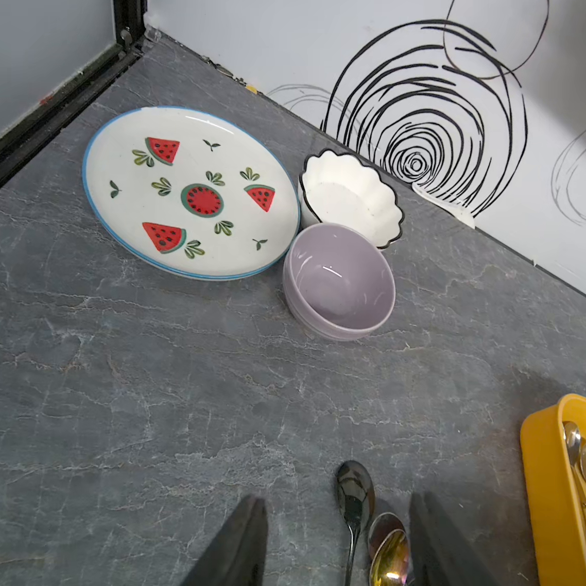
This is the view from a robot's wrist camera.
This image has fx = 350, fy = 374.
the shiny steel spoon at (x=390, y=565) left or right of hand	right
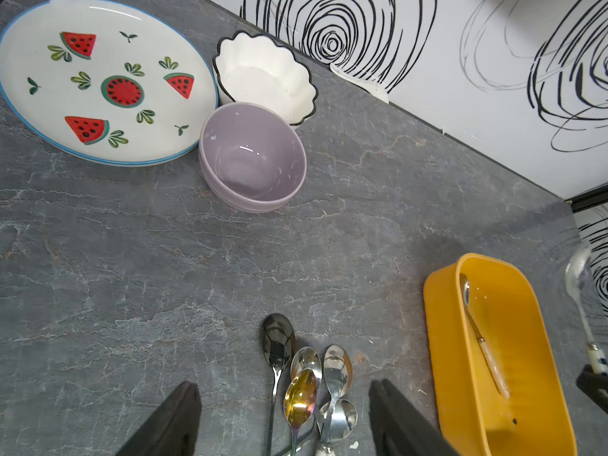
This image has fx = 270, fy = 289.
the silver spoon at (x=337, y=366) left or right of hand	right
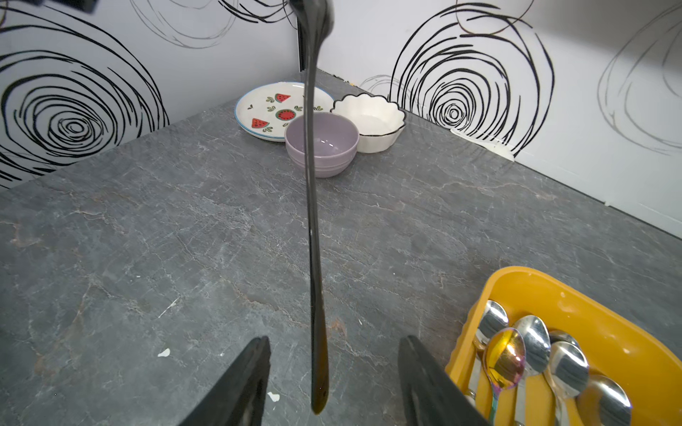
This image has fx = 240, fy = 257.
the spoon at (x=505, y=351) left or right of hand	right
